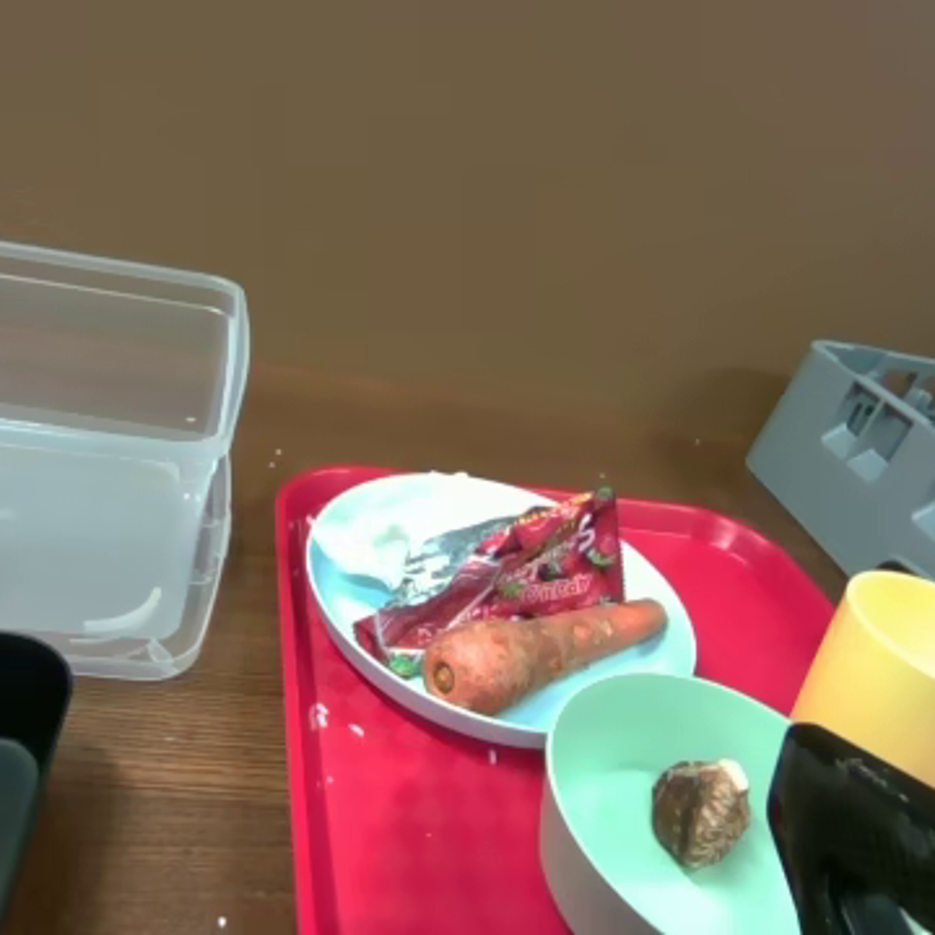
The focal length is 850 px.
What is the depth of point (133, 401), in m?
0.467
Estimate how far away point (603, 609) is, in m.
0.382
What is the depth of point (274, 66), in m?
0.522
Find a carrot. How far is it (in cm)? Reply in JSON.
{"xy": [492, 660], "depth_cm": 31.8}
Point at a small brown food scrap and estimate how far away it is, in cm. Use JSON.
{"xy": [699, 790], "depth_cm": 29.0}
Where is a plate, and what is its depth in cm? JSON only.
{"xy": [468, 497], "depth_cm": 44.8}
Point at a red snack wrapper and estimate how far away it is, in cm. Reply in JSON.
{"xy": [544, 562], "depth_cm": 37.5}
